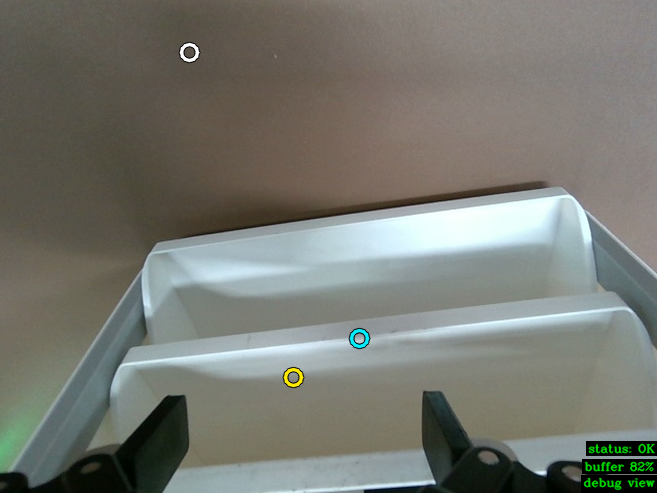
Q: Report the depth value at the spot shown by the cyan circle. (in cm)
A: 18.9
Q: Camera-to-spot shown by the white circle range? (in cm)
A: 19.6
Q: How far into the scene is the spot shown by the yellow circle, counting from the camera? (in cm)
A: 19.9
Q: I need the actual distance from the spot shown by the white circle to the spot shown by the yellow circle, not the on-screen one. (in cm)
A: 17.0
